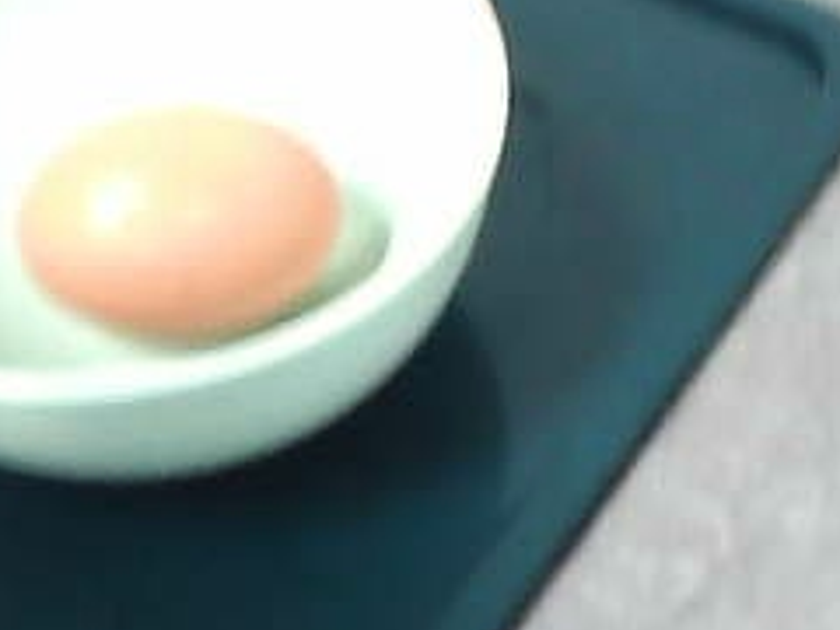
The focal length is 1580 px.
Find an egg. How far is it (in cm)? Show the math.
Position in the image: (173, 222)
Endpoints: (28, 187), (332, 255)
Apparent size = sqrt((332 - 28)^2 + (255 - 187)^2) = 312 px
Actual size ≈ 5.5 cm
Distance = focal length * actual size / apparent size = 1580 * 5.5 / 312 = 27.9 cm
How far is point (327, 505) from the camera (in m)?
0.298
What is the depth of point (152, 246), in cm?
28.0
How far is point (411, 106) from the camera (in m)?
0.303
